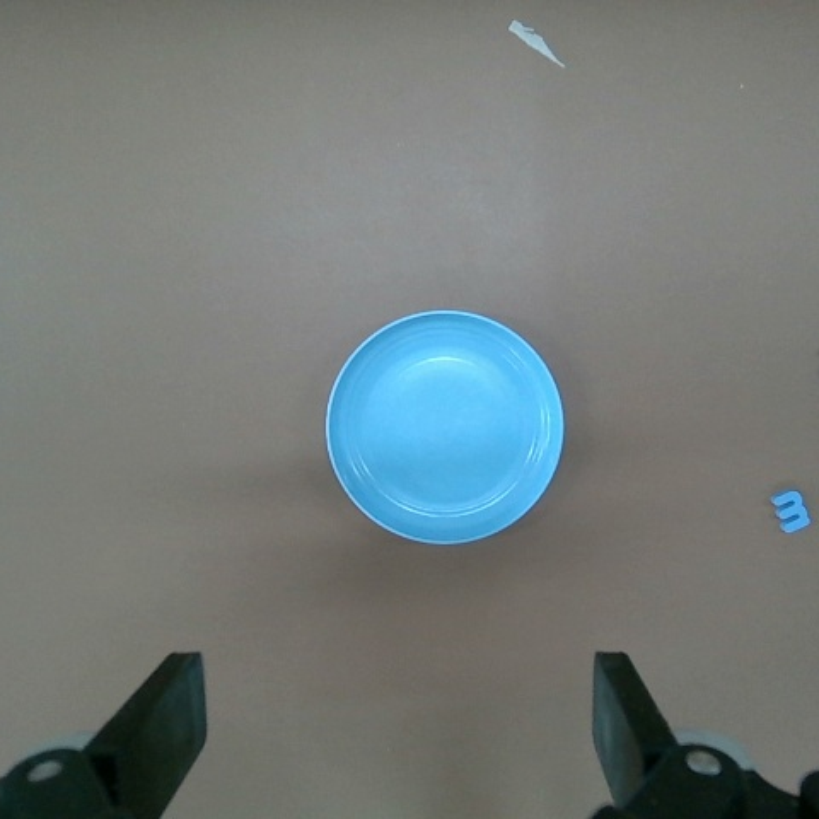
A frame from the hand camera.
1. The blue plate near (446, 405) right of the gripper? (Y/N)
Y.
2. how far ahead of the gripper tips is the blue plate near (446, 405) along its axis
About 40.8 cm.
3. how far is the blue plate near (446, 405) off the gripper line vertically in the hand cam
3.7 cm up.
